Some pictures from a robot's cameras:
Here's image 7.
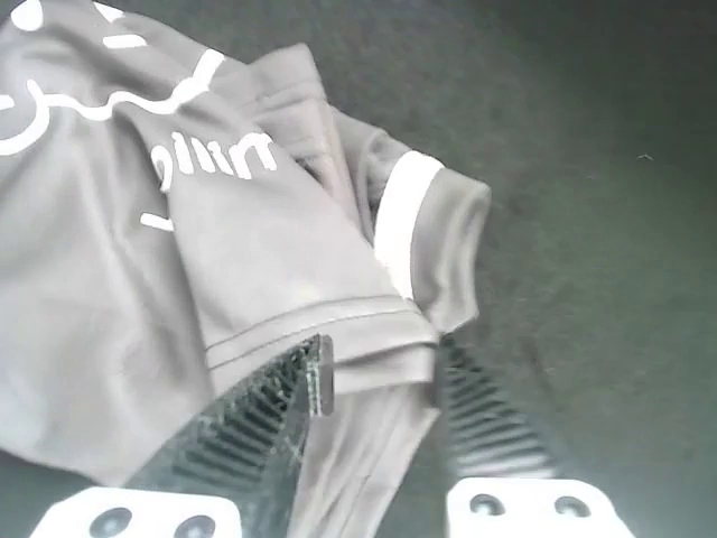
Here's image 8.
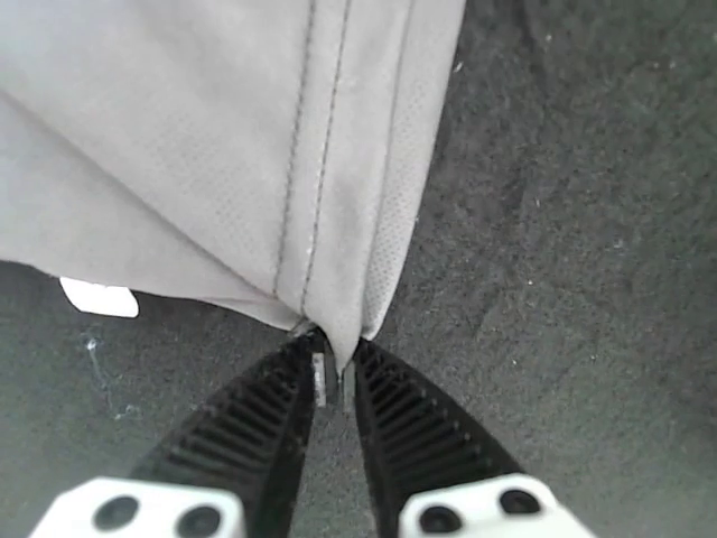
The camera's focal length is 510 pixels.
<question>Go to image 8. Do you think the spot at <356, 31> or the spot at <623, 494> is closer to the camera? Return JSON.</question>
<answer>{"estimate": "spot at <356, 31>"}</answer>
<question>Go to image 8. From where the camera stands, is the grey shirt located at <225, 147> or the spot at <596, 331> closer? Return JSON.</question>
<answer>{"estimate": "grey shirt located at <225, 147>"}</answer>
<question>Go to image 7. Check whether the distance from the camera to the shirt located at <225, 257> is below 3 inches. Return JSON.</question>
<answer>{"estimate": false}</answer>
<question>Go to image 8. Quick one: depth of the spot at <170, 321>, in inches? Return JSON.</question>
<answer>{"estimate_in": 7}</answer>
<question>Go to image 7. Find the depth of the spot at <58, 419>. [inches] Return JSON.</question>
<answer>{"estimate_in": 6}</answer>
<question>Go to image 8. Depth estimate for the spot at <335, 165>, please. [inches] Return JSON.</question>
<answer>{"estimate_in": 5}</answer>
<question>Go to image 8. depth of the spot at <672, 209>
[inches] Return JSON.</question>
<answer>{"estimate_in": 6}</answer>
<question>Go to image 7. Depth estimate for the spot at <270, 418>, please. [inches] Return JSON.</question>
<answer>{"estimate_in": 4}</answer>
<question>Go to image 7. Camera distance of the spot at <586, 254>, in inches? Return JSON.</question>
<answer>{"estimate_in": 8}</answer>
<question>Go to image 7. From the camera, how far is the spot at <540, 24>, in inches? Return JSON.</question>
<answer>{"estimate_in": 8}</answer>
